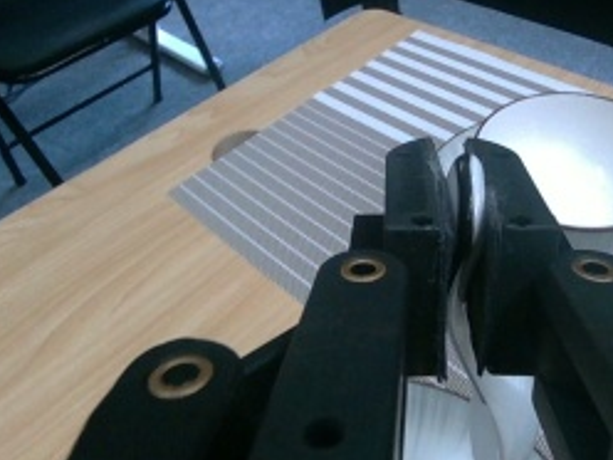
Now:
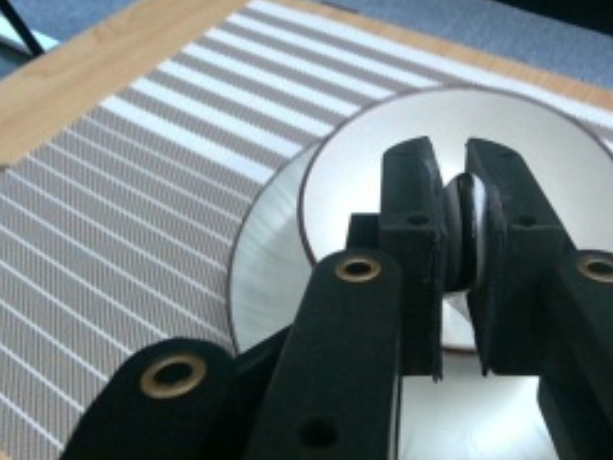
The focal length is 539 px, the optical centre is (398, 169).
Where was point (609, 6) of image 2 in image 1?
out of view
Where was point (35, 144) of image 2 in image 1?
[274, 119]
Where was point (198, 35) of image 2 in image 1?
[377, 55]
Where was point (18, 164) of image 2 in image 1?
[264, 130]
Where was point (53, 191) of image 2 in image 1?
[288, 149]
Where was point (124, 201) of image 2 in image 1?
[335, 158]
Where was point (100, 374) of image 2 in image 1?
[329, 253]
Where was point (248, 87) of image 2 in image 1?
[414, 92]
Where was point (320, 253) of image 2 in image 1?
hidden
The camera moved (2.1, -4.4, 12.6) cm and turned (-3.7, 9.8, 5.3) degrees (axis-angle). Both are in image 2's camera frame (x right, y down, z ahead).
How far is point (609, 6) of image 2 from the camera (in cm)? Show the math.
Same point in image 1: out of view, so can't triangulate
Estimated depth ≈ 115.1 cm
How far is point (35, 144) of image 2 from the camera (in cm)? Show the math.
Same point in image 1: (274, 119)
Lens distortion: small
Without the rotation = (274, 119) rotated by (3.7, -9.8, -5.3) degrees = (164, 97)
Shift in x = 164 - 35 = 129 px
Pixels from centre = 164 - 398 = -234 px
Depth = (focal length * move right - pixels from centre * move ahead) / shift = (539 * 2.1 - (-234) * 12.6) / 129 = (1131.9 - (-2948.4)) / 129 = 4080.3 / 129 = 31.6 cm
